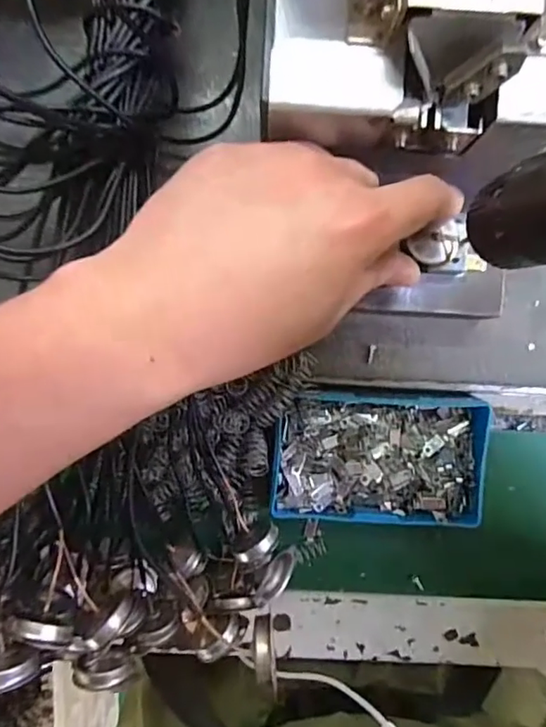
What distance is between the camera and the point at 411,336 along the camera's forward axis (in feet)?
0.903

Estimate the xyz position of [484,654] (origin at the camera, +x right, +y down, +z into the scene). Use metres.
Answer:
(0.126, 0.173, 0.314)

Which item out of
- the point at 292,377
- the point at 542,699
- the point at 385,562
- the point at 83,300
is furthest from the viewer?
the point at 542,699

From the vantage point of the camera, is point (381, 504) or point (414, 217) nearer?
point (414, 217)

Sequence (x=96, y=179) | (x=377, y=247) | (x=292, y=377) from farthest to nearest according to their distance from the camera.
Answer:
1. (x=292, y=377)
2. (x=96, y=179)
3. (x=377, y=247)

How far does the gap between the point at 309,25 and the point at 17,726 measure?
1097 millimetres

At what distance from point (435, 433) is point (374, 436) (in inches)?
1.34

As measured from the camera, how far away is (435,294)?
9.85 inches

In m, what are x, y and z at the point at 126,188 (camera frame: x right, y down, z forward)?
(-0.062, -0.074, 0.224)

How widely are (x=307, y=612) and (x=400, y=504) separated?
8.6 centimetres

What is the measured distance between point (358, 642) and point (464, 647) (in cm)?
6.3

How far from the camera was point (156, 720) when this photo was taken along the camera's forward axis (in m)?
0.345

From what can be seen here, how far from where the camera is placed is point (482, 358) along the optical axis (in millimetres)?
276

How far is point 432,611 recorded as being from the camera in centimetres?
31.3

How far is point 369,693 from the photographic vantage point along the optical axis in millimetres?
319

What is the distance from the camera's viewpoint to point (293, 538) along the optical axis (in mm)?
312

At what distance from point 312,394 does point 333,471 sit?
0.051 meters

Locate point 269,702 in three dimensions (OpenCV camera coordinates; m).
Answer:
(-0.002, 0.209, 0.326)

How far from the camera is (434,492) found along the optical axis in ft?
0.960

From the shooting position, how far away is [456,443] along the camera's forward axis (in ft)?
0.970

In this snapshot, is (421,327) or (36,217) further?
(421,327)

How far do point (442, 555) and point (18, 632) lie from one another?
0.230 metres

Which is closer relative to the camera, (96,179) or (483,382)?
(96,179)
